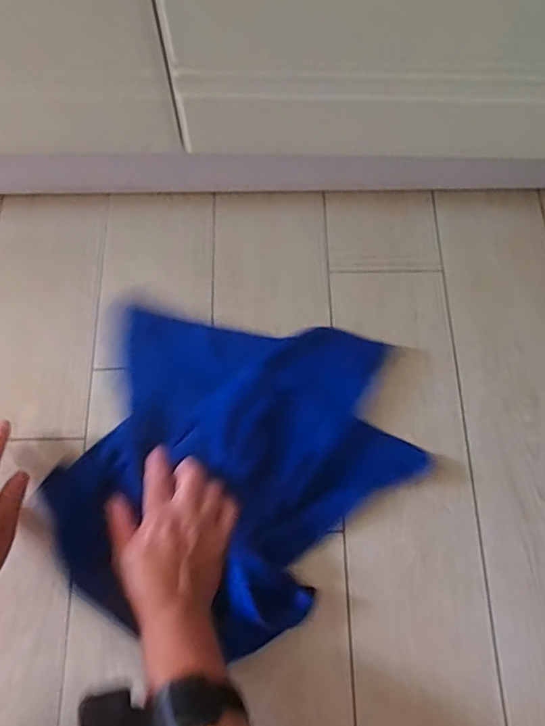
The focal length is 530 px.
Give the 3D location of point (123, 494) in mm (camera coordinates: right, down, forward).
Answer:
(-130, 115, 465)

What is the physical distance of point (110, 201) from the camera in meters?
0.59

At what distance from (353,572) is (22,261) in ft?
1.49

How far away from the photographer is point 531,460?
1.644 ft

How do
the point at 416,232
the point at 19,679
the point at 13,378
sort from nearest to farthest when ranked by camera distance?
the point at 19,679 < the point at 13,378 < the point at 416,232

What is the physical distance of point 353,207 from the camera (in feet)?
1.93

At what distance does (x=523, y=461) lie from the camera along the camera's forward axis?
0.50 metres

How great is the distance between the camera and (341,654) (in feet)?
1.47

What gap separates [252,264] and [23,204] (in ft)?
0.85

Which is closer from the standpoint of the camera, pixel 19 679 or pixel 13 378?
pixel 19 679

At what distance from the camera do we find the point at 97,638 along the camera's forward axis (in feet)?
1.47

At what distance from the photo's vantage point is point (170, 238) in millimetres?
573

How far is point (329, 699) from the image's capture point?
437mm

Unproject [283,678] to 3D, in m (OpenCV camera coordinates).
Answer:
(0.009, 0.262, 0.443)

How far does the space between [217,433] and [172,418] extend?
4.7 cm

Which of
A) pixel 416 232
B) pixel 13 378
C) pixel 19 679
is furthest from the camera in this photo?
pixel 416 232

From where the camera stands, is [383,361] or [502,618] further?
[383,361]

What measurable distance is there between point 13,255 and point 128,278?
0.413ft

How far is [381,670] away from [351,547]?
3.88 inches

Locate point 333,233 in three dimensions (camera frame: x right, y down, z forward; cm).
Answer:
(6.6, -14.0, 57.9)

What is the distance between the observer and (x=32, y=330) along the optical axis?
21.09 inches

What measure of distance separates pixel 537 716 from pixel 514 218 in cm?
47.5
